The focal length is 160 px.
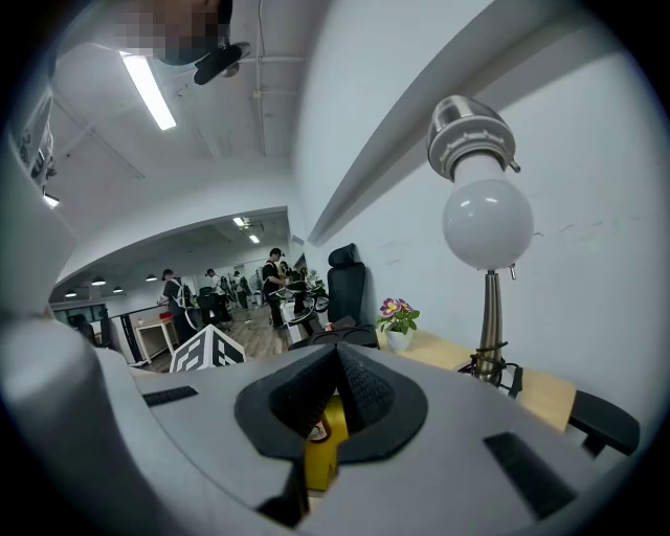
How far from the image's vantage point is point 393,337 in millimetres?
419

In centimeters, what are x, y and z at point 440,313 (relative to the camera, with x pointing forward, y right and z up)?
(59.8, 45.0, -20.3)

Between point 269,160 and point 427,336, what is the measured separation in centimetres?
325.7

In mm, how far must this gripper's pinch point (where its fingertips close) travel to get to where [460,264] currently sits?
588

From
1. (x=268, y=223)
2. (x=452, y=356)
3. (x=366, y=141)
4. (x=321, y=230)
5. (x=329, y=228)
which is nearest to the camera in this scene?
(x=452, y=356)

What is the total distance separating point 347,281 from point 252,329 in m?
3.315

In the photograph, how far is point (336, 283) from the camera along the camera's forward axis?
1.415 meters

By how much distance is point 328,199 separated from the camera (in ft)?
3.771

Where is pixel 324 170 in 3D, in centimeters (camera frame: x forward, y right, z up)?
(111.0, -9.6, 75.0)

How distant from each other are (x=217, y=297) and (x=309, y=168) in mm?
3738

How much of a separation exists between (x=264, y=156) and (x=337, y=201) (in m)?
2.310

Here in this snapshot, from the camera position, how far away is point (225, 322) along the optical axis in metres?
3.950

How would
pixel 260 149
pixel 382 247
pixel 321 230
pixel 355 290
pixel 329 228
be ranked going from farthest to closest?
pixel 260 149, pixel 321 230, pixel 329 228, pixel 355 290, pixel 382 247

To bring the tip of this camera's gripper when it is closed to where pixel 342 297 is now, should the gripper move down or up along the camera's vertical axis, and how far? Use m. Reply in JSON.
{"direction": "down", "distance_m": 0.206}

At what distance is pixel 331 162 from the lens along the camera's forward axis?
0.957 meters

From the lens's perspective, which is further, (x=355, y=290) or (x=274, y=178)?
(x=274, y=178)

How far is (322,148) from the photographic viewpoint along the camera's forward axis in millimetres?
1034

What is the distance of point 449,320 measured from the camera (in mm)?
550

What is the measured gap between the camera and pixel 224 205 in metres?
2.161

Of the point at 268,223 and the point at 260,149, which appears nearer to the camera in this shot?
the point at 260,149

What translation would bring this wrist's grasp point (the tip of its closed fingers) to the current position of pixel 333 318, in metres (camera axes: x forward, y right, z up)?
(1.271, -0.019, -0.414)

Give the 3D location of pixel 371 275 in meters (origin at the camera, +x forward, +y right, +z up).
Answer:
(1.121, 0.251, -0.065)

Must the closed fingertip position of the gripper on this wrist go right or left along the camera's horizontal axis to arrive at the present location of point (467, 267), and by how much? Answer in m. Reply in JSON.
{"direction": "right", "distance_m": 0.460}

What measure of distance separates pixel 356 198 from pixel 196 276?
18.389ft

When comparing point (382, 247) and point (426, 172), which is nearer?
point (426, 172)

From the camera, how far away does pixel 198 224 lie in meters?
2.106

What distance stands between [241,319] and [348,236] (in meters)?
4.534
